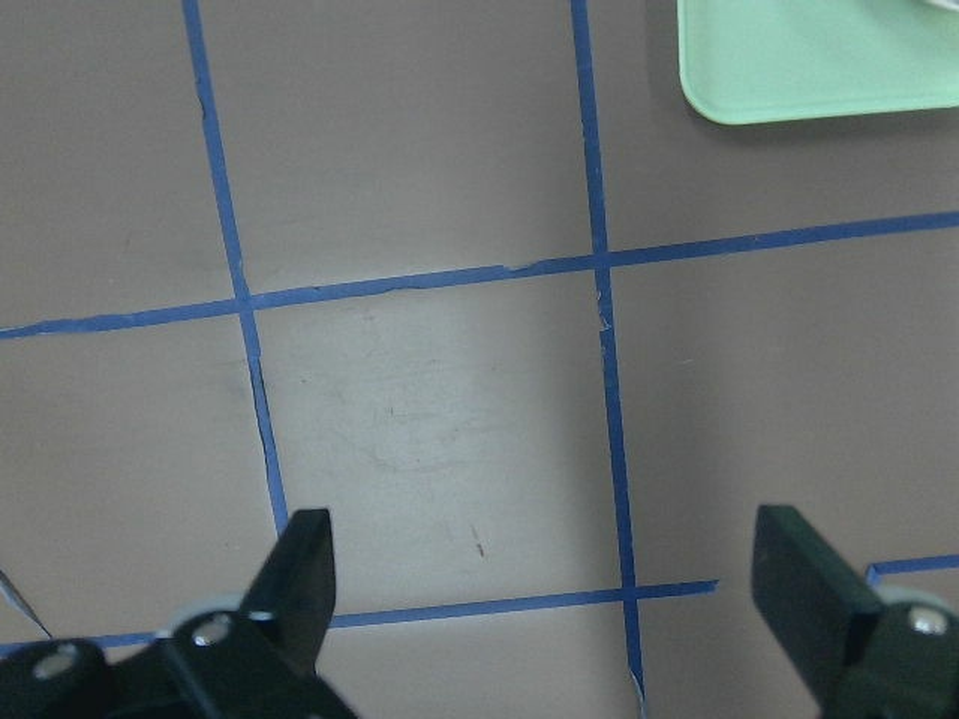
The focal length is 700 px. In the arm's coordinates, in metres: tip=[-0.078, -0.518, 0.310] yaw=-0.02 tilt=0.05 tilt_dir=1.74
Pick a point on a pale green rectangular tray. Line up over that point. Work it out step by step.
Pale green rectangular tray: pixel (760, 60)
Spot straight below the gripper: (524, 340)
Error right in the image ≈ 0.149 m
Error up in the image ≈ 0.174 m
Image right, in the arm's axes = (cos(yaw), sin(yaw)) = (cos(-0.02), sin(-0.02)) = (1.000, -0.020)
Image up, in the arm's axes = (-sin(yaw), cos(yaw)) = (0.020, 1.000)
Move = error right · image right + error up · image up = 0.149 · (1.000, -0.020) + 0.174 · (0.020, 1.000) = (0.152, 0.171) m
Goal = tip + move = (-0.078, -0.518) + (0.152, 0.171) = (0.074, -0.347) m
Distance to move = √(0.152² + 0.171²) = 0.229 m
Lined up to begin with (within 0.02 m)? 0.229 ≥ 0.02, so no
